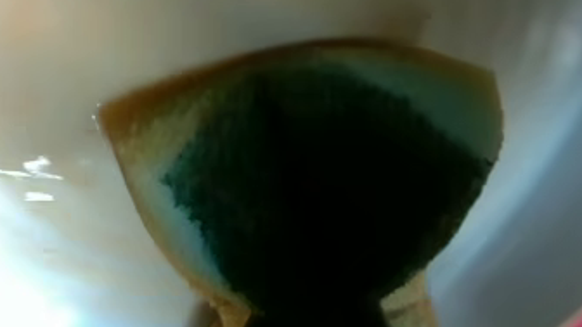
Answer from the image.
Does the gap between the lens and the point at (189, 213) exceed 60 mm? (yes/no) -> yes
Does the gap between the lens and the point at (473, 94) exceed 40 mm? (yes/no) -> yes
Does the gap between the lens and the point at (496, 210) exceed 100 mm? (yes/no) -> yes
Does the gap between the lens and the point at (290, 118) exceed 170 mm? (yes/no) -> no
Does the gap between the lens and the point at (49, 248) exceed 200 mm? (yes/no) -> no
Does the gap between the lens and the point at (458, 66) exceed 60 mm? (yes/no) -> yes
